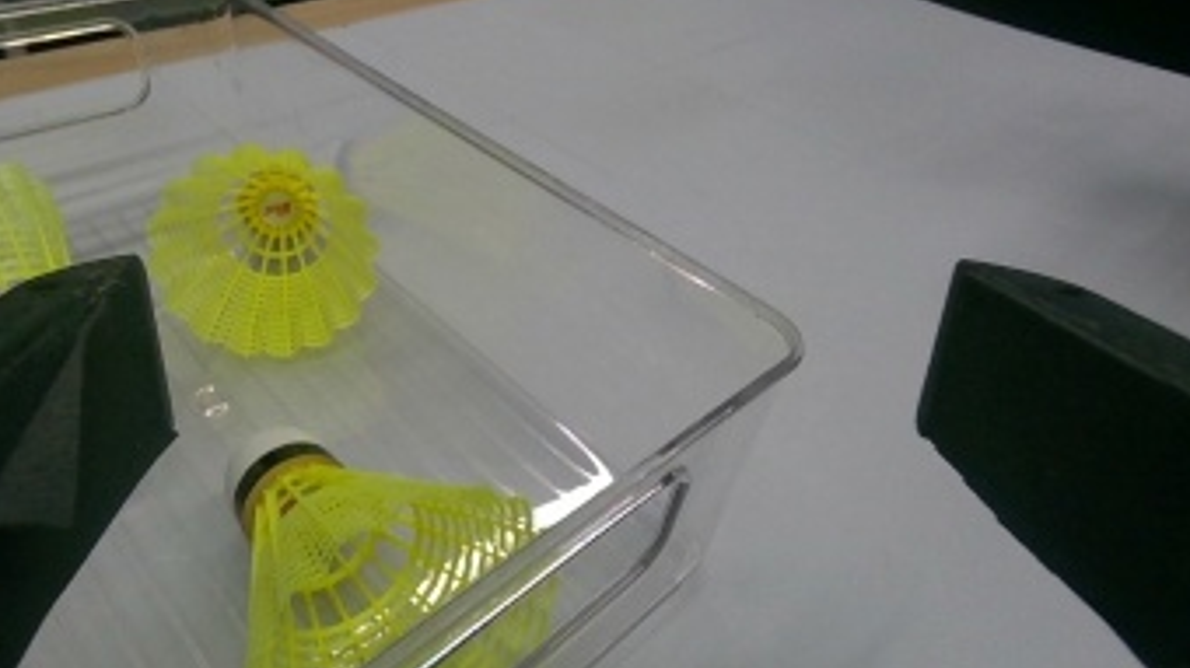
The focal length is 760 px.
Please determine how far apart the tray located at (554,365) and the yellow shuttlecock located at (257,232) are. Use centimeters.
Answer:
10.5cm
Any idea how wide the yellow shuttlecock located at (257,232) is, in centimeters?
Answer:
6.6cm
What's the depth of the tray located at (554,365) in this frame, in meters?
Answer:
0.220m
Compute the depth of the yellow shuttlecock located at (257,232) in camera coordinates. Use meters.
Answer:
0.244m
